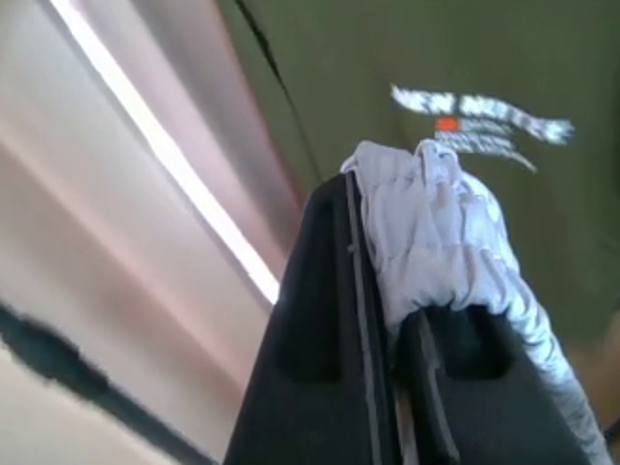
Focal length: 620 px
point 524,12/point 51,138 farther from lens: point 51,138
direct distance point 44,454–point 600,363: 0.93 meters
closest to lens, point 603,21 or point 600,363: point 603,21
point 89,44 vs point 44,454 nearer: point 89,44
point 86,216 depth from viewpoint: 0.63 meters
